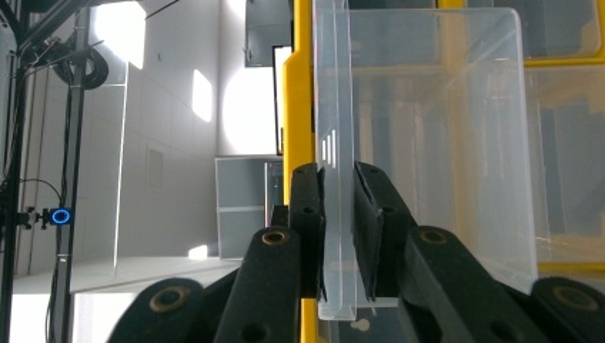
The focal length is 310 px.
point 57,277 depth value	4.2 feet
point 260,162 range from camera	6.3 feet
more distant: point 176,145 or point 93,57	point 176,145
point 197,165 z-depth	11.6 feet
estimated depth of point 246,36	13.3 feet
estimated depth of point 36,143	5.7 feet
